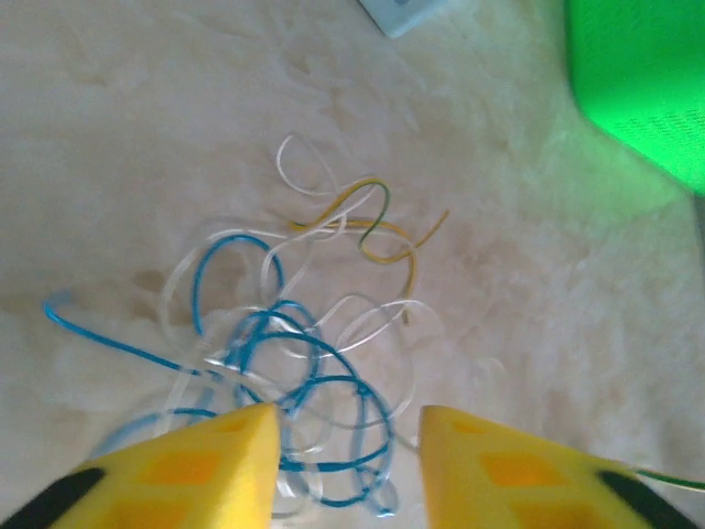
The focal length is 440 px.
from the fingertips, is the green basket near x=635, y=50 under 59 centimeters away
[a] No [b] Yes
[b] Yes
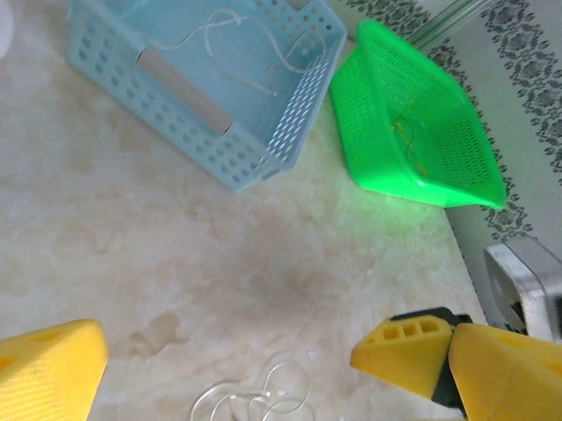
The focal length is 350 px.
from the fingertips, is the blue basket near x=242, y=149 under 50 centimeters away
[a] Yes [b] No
[a] Yes
